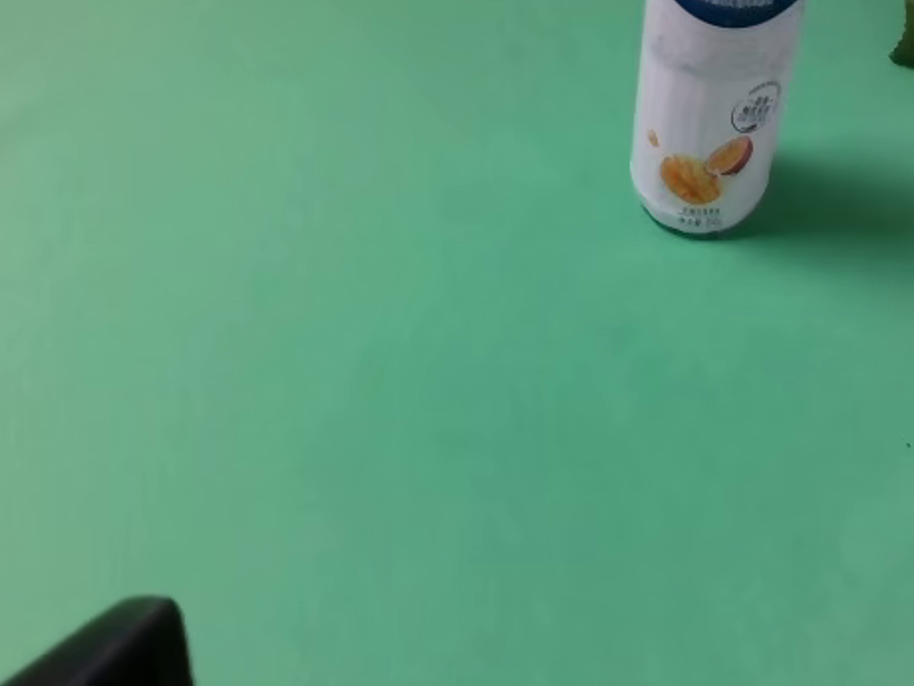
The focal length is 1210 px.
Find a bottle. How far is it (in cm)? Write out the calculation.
Location: (718, 88)
Endpoints: (643, 49), (791, 67)
Size in pixels = √((791 − 643)² + (67 − 49)²) = 149 px
Actual size ≈ 4.3 cm
Depth = focal length × actual size / size in pixels = 1210 × 4.3 / 149 = 34.9 cm
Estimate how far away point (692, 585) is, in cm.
34.1
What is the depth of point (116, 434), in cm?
36.4
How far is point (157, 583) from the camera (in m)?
0.34
